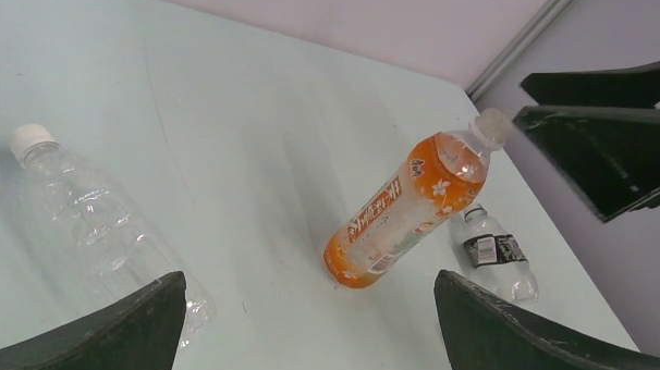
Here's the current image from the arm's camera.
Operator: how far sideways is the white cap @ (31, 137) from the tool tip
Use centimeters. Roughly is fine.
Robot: 21 centimeters left
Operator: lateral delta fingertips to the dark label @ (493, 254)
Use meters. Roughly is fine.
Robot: 0.23 meters right
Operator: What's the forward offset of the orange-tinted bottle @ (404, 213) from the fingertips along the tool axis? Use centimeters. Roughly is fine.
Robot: 15 centimeters
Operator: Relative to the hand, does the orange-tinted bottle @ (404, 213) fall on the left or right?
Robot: right
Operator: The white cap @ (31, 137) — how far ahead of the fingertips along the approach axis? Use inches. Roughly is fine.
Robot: 7 inches
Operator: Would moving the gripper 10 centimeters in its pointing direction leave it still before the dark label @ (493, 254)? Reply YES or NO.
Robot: YES
